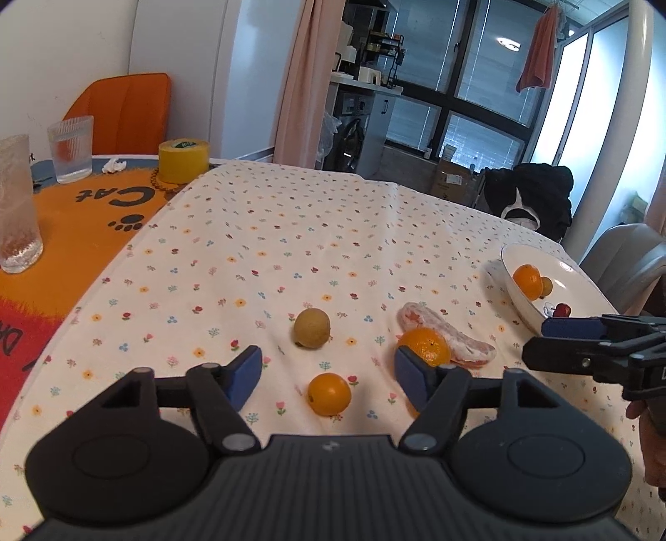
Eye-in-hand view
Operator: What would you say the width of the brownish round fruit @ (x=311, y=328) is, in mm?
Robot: around 25 mm
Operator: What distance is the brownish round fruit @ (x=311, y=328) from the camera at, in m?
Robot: around 0.204 m
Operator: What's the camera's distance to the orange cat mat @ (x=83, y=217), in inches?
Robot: around 11.2 in
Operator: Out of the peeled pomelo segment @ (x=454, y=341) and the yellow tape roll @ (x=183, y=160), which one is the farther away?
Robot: the yellow tape roll
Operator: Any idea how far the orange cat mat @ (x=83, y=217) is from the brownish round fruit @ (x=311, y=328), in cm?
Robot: around 31.8 cm
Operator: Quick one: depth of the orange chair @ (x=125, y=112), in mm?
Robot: around 734 mm
